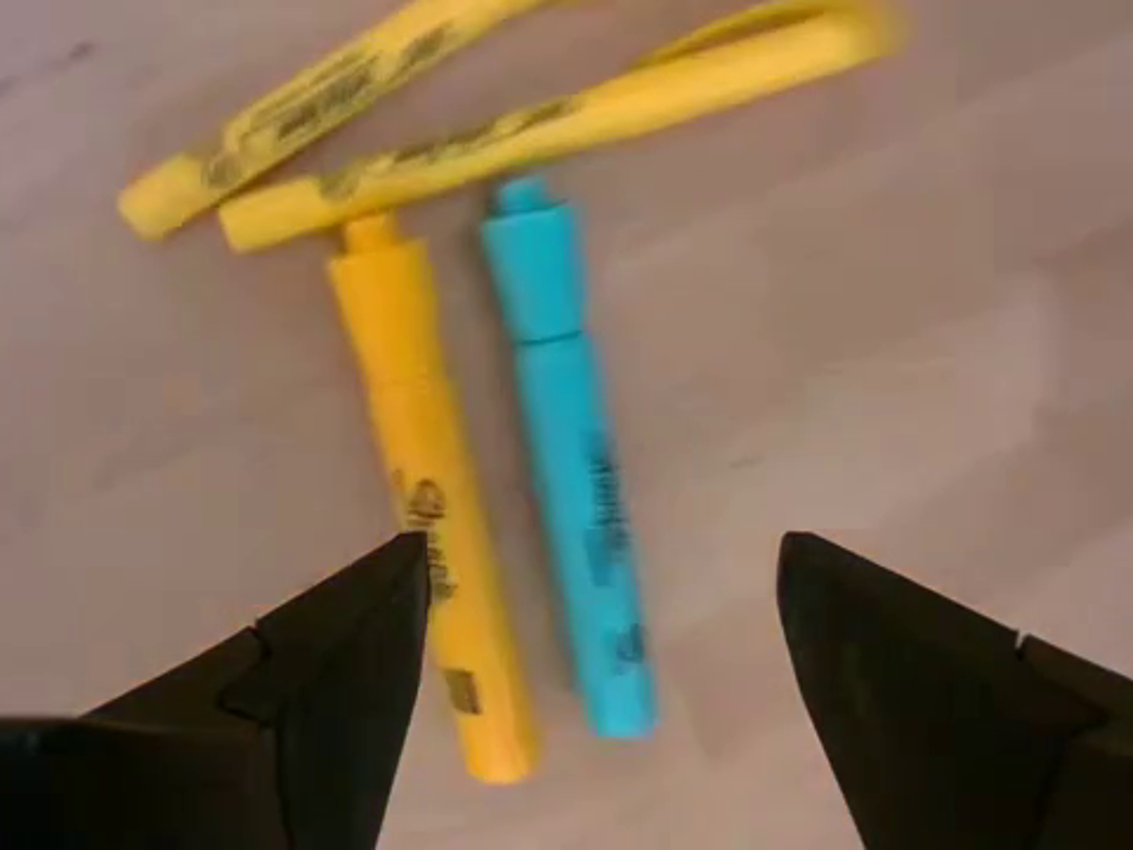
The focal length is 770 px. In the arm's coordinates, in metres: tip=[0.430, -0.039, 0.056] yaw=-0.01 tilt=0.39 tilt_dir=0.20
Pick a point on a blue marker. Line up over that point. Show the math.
Blue marker: at (532, 227)
Where the gripper would land: (477, 475)
Offset right in the picture ≈ 0.011 m
Offset up in the picture ≈ 0.047 m
Picture right, in the arm's axes = (cos(yaw), sin(yaw)) = (cos(-0.01), sin(-0.01)) = (1.000, -0.010)
Picture up, in the arm's axes = (-sin(yaw), cos(yaw)) = (0.010, 1.000)
Move = offset right × picture right + offset up × picture up = 0.011 × (1.000, -0.010) + 0.047 × (0.010, 1.000) = (0.011, 0.047) m
New position = tip + move = (0.430, -0.039) + (0.011, 0.047) = (0.441, 0.008) m
Distance to move = √(0.011² + 0.047²) = 0.048 m
Lined up already (within 0.02 m)? 0.048 ≥ 0.02, so no
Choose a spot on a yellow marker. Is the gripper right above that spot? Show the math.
Yellow marker: at (385, 279)
Where the gripper would land: (477, 475)
Offset right in the picture ≈ -0.016 m
Offset up in the picture ≈ 0.038 m
Picture right, in the arm's axes = (cos(yaw), sin(yaw)) = (cos(-0.01), sin(-0.01)) = (1.000, -0.010)
Picture up, in the arm's axes = (-sin(yaw), cos(yaw)) = (0.010, 1.000)
Move = offset right × picture right + offset up × picture up = -0.016 × (1.000, -0.010) + 0.038 × (0.010, 1.000) = (-0.016, 0.038) m
New position = tip + move = (0.430, -0.039) + (-0.016, 0.038) = (0.414, -0.001) m
Distance to move = √((-0.016)² + 0.038²) = 0.041 m
Lined up (within 0.02 m)? 0.041 ≥ 0.02, so no
